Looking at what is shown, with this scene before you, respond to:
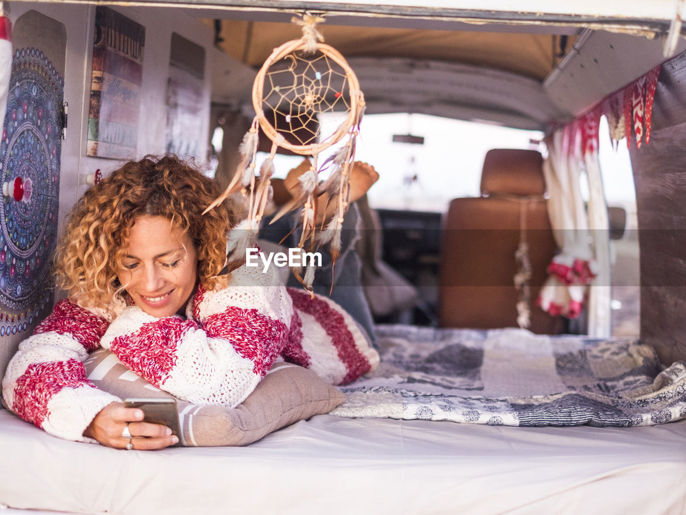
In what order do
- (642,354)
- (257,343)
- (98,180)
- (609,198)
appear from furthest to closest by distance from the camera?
(609,198)
(642,354)
(98,180)
(257,343)

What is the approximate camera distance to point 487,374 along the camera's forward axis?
110 inches

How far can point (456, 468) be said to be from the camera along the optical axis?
64.7 inches

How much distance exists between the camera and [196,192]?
6.72 ft

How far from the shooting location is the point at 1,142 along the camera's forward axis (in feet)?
5.69

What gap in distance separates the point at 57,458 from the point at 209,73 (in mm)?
2535

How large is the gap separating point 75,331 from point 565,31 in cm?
197

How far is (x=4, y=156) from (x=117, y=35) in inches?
32.6

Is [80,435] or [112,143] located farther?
[112,143]

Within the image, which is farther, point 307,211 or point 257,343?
point 257,343

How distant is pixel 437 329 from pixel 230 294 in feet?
6.61

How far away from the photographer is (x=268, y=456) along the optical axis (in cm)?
167

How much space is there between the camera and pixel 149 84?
2.78 metres

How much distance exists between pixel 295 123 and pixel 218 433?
8.55 ft

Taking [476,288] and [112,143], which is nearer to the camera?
[112,143]

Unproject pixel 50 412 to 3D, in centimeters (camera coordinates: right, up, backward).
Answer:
(-77, -41, -168)

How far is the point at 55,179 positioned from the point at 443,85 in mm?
2729

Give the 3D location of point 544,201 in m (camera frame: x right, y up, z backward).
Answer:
(1.23, 0.34, -3.92)

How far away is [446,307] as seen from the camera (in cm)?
409

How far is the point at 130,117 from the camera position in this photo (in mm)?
2573

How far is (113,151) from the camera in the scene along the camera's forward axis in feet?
7.96

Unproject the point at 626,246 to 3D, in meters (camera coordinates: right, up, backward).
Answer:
(1.51, 0.06, -3.43)

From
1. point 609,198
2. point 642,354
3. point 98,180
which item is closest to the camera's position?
point 98,180
